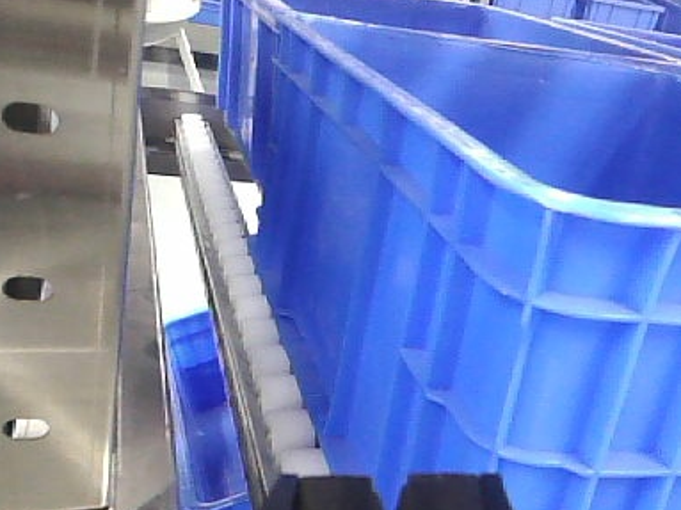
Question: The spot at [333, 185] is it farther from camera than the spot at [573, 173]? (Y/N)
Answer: N

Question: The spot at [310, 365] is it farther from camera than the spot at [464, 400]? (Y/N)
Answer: Y

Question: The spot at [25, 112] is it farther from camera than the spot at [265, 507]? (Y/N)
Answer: Y

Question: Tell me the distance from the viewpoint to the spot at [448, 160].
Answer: 27.8 centimeters.

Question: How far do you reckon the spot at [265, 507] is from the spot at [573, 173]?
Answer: Around 64.0 centimeters, point to point.

